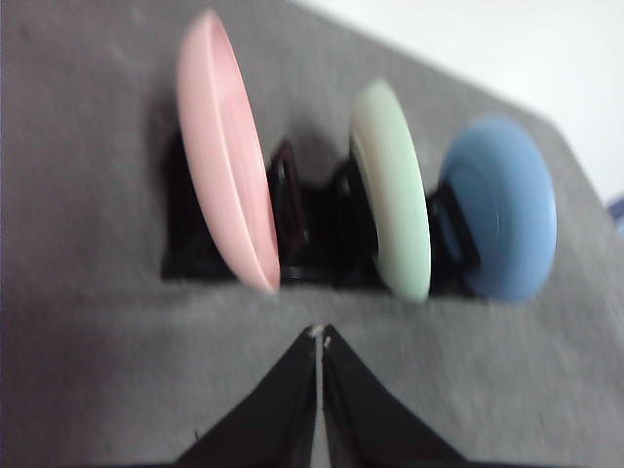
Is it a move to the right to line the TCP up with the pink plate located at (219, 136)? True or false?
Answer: False
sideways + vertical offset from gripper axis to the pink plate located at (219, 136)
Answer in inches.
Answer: 2.1 in to the left, then 1.5 in up
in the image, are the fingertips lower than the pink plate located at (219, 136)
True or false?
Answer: True
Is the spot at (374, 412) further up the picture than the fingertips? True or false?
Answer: False
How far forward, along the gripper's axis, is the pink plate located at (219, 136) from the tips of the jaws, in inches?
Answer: About 5.0 in
